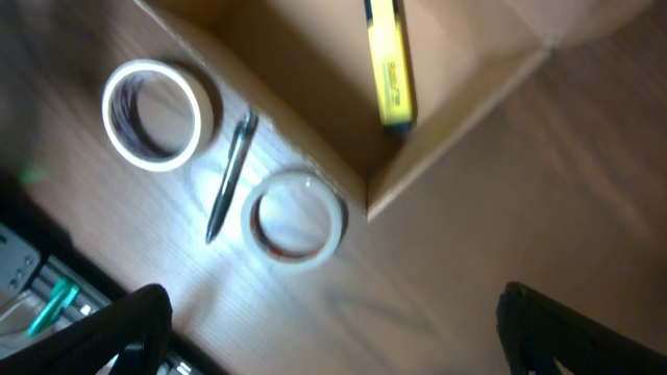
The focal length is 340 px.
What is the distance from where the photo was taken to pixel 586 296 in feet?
0.983

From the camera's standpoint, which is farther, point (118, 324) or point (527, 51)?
point (527, 51)

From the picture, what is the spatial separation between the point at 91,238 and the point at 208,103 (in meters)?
0.202

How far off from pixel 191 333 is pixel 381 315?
210 millimetres

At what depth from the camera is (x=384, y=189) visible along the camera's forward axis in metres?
0.215

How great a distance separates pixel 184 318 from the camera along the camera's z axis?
36.4cm

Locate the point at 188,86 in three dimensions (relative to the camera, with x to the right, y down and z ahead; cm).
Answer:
(-11.6, -8.0, 27.3)

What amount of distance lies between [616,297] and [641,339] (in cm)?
4.8

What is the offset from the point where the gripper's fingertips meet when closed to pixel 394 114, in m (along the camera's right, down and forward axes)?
(0.050, -0.091, 0.168)

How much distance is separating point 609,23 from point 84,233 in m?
0.505

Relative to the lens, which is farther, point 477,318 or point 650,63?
point 477,318

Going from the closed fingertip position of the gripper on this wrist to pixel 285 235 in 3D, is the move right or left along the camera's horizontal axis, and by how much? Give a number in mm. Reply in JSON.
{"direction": "left", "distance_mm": 43}

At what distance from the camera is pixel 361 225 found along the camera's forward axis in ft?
1.019

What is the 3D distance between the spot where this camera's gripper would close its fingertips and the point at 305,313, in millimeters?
266

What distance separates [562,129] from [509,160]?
0.150ft

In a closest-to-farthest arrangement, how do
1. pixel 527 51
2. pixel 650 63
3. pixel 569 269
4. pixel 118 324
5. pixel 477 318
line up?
pixel 118 324 < pixel 527 51 < pixel 650 63 < pixel 569 269 < pixel 477 318

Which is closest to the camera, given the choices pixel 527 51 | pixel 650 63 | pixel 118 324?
pixel 118 324

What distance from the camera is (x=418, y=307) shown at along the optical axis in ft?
1.066

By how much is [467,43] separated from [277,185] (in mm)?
196

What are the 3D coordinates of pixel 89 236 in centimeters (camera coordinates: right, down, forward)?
(-25.5, 5.4, 35.3)

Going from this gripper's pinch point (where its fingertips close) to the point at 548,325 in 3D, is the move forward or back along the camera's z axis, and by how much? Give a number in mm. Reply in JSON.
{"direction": "back", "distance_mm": 20}

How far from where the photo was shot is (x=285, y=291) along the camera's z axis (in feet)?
1.112

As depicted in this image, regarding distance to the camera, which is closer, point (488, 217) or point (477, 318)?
point (488, 217)

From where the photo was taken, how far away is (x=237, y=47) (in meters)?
0.282

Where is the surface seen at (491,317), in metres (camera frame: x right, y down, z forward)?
(0.152, 0.124, 0.317)

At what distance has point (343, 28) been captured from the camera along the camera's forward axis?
0.879ft

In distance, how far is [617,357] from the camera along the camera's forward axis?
0.199 feet
